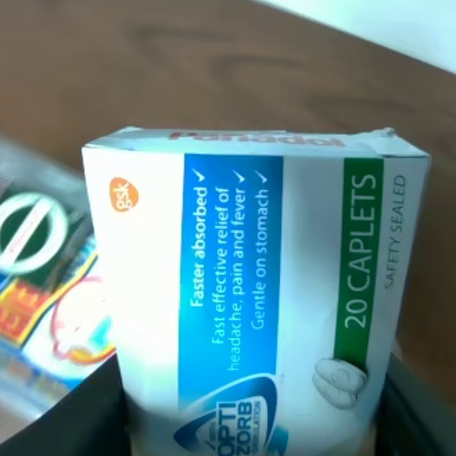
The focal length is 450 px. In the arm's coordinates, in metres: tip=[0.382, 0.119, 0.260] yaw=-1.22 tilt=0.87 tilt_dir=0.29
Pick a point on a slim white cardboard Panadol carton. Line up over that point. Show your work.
Slim white cardboard Panadol carton: at (255, 221)
Where the gripper would land: (252, 375)
Error right in the image: about -0.003 m
Error up in the image: about 0.018 m
Image right, in the arm's axes = (cos(yaw), sin(yaw)) = (cos(-1.22), sin(-1.22)) = (0.344, -0.939)
Image up, in the arm's axes = (-sin(yaw), cos(yaw)) = (0.939, 0.344)
Move = error right * image right + error up * image up = -0.003 * (0.344, -0.939) + 0.018 * (0.939, 0.344) = (0.016, 0.009) m
Target = tip + move = (0.382, 0.119) + (0.016, 0.009) = (0.398, 0.128) m
Distance to move = sqrt(0.016^2 + 0.009^2) = 0.018 m
Lined up already (within 0.02 m)? 0.018 < 0.02, so yes
